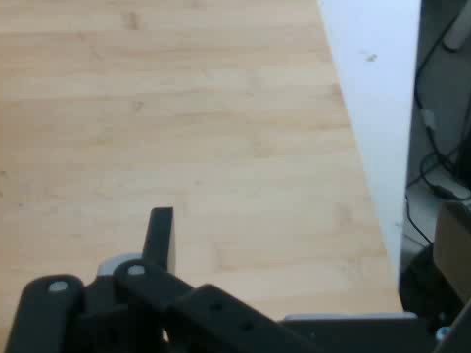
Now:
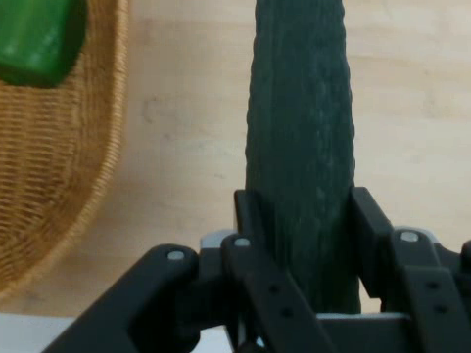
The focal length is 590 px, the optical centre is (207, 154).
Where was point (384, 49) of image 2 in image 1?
[209, 105]
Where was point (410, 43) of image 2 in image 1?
[231, 98]
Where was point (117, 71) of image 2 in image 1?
out of view
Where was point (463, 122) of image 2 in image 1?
[285, 157]
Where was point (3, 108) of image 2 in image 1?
out of view
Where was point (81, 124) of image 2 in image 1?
out of view
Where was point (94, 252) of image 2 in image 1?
out of view
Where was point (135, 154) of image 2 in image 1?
out of view
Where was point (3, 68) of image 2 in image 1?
out of view
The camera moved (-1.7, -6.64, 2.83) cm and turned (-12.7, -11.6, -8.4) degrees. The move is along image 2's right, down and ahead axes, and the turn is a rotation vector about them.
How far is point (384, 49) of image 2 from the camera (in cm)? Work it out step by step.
Same point in image 1: (209, 105)
Lens distortion: small
Without the rotation = (209, 105) rotated by (12.7, 11.6, 8.4) degrees = (351, -24)
Parallax in y = -24 - 49 = -73 px
Pixels from centre = -24 - 154 = -178 px
Depth = (focal length * move down - pixels from centre * move ahead) / parallax = (590 * (-6.64) - (-178) * 2.83) / (-73) = (-3917.6 - (-503.74)) / (-73) = -3413.86 / (-73) = 46.8 cm
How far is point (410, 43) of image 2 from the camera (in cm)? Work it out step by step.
Same point in image 1: (231, 98)
Lens distortion: small
Without the rotation = (231, 98) rotated by (12.7, 11.6, 8.4) degrees = (376, -29)
Parallax in y = -29 - 43 = -72 px
Pixels from centre = -29 - 154 = -183 px
Depth = (focal length * move down - pixels from centre * move ahead) / parallax = (590 * (-6.64) - (-183) * 2.83) / (-72) = (-3917.6 - (-517.89)) / (-72) = -3399.71 / (-72) = 47.2 cm
